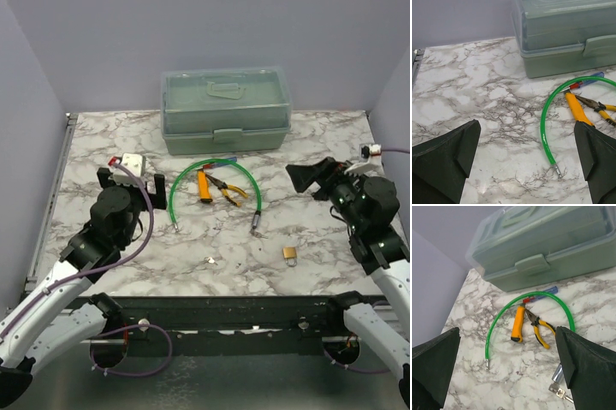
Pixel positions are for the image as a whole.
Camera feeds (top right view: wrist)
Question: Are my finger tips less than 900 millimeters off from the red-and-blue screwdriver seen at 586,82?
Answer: yes

